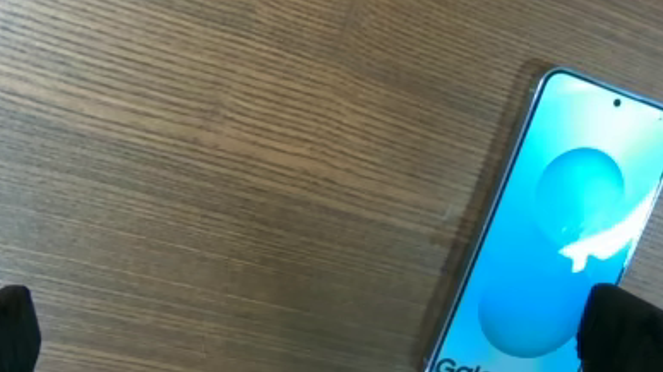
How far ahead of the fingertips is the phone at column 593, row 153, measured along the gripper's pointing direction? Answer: 13.2 cm
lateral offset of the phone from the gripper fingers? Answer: Right 11.9 cm
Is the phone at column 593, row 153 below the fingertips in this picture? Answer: No
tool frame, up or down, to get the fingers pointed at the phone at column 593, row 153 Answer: Down
